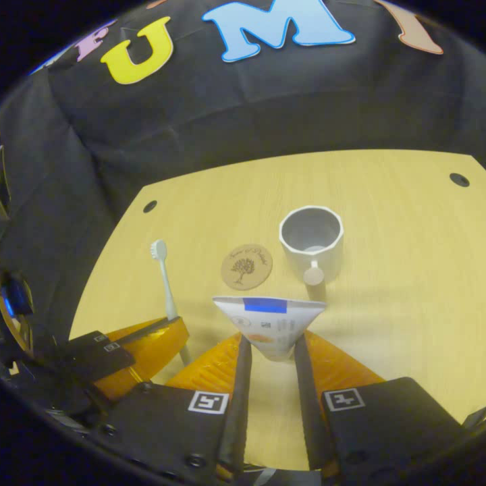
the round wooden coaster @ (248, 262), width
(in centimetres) 9.6 centimeters
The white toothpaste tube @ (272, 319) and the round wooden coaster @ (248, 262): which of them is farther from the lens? The round wooden coaster
